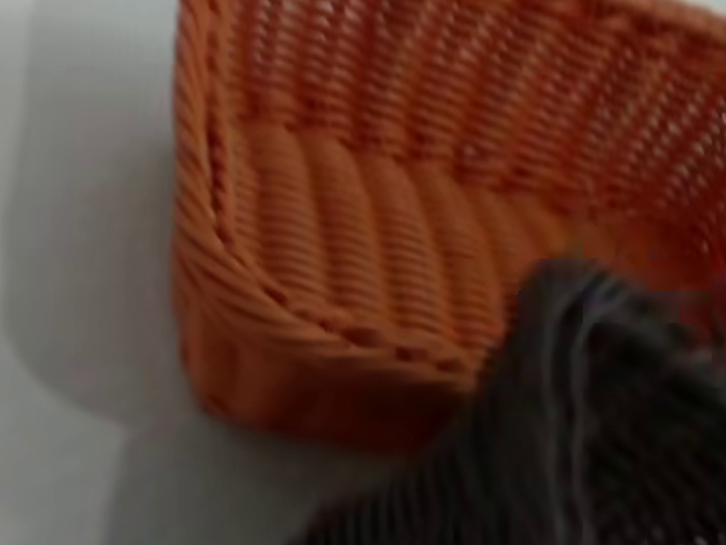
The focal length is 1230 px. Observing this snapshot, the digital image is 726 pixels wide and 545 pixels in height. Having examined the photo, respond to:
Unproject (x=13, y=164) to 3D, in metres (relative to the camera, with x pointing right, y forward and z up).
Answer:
(-0.121, 0.422, 0.037)

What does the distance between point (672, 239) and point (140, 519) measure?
0.948 ft

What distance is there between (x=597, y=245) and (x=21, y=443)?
0.267m

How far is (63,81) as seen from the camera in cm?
45.6

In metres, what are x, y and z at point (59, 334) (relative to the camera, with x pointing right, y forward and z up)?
(-0.097, 0.390, -0.020)

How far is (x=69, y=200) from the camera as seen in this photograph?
42.4cm

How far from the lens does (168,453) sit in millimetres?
382

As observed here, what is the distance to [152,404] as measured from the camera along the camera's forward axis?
1.281 ft

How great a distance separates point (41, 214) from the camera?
415mm

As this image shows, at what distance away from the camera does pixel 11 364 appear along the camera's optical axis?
1.231ft

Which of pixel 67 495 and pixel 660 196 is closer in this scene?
pixel 67 495

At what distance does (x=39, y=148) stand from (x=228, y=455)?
13.1cm

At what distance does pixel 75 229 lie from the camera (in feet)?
1.371

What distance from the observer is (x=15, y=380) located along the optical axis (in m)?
0.372

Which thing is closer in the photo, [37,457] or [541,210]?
[37,457]

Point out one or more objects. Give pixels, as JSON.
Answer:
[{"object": "orange basket", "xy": [446, 192]}]

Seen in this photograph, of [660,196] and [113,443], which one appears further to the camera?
[660,196]

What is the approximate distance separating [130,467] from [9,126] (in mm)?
136
